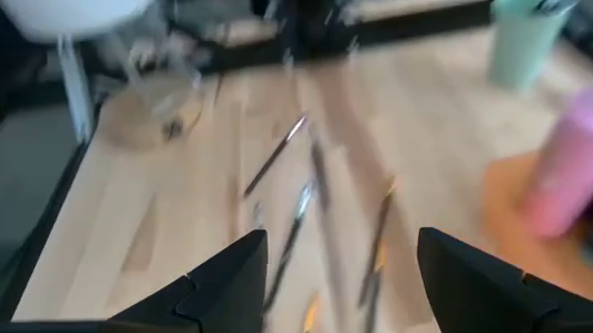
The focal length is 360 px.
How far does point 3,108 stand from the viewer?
643mm

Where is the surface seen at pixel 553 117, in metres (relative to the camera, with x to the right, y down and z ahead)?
(0.316, -0.061, 0.427)

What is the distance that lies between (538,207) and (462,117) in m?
0.182

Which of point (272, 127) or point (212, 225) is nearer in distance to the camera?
point (212, 225)

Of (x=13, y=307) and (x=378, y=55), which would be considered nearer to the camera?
(x=13, y=307)

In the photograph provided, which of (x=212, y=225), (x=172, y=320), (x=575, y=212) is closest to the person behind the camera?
(x=172, y=320)

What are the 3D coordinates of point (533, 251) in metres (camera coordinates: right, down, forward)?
(0.218, 0.078, 0.317)

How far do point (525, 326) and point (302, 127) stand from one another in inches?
17.40

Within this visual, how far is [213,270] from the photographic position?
0.076 m

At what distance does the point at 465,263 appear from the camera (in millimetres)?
76

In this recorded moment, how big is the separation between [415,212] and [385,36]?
35.3 centimetres

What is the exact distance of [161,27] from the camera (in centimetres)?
52.5

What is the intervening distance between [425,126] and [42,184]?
0.514m

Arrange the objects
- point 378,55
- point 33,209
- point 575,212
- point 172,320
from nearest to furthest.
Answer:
point 172,320 < point 575,212 < point 33,209 < point 378,55

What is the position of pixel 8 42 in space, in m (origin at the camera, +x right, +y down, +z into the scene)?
(-0.571, -0.245, 0.749)

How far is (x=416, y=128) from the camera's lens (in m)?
0.454

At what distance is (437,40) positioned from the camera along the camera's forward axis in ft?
1.926

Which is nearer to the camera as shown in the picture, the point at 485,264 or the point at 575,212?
the point at 485,264

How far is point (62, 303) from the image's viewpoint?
1.198 ft

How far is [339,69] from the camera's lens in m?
0.573

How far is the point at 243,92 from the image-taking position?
22.51 inches

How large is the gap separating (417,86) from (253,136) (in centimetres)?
24.3

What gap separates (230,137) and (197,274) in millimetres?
437
